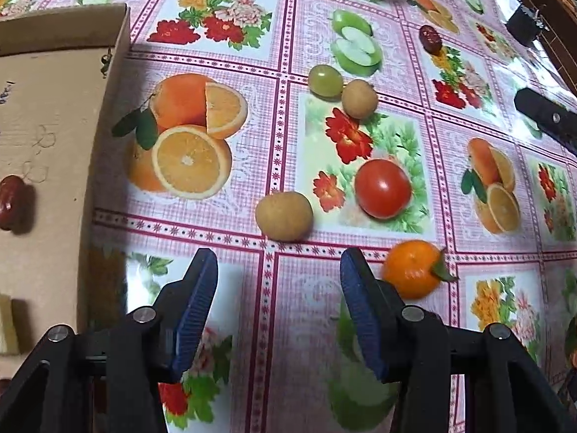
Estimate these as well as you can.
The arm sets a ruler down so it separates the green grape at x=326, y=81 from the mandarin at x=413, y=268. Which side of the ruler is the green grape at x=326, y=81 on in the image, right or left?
left
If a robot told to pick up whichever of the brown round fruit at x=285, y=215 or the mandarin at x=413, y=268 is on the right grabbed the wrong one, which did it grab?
the brown round fruit
